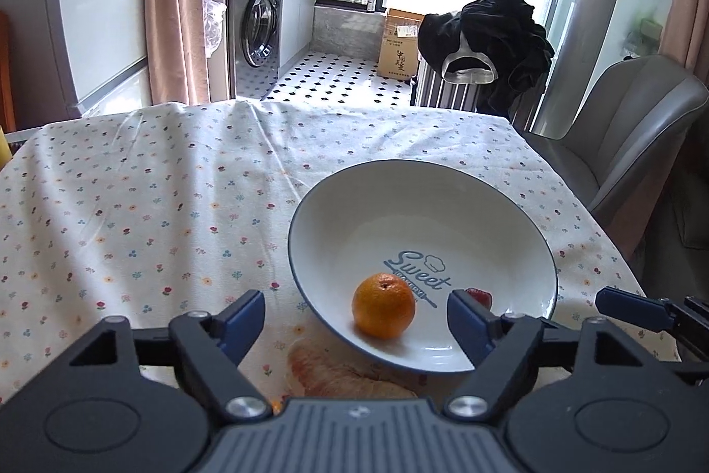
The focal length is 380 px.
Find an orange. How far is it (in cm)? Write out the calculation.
Position in the image: (383, 312)
Endpoints: (353, 298), (414, 314)
Span in the image = sqrt((414 - 353)^2 + (314 - 298)^2) = 63 px
Real span ≈ 4.1 cm
Depth = focal length * real span / span in the image = 380 * 4.1 / 63 = 24.7 cm
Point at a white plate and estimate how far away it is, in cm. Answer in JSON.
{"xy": [362, 198], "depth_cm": 32.5}
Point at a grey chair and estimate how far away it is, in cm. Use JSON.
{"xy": [631, 121], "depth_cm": 87.2}
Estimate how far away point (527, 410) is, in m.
0.054
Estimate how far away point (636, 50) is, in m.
0.940
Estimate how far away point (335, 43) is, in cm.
268.1
